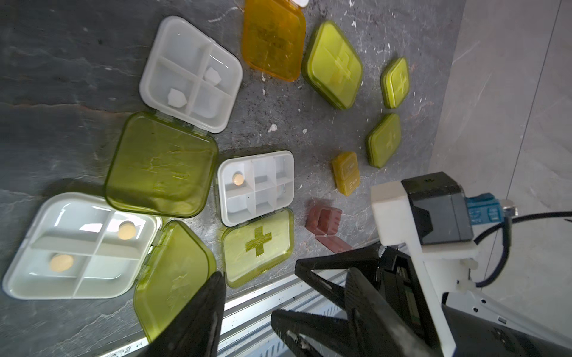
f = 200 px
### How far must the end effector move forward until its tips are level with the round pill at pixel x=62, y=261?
2.9 centimetres

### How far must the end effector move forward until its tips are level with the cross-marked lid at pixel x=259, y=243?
11.4 centimetres

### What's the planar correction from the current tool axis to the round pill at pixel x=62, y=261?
14.6 centimetres to the left, 2.1 centimetres down

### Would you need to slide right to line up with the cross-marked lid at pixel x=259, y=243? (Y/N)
N

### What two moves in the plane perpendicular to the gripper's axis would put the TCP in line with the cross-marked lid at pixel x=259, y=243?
3.1 centimetres to the left, 9.3 centimetres down

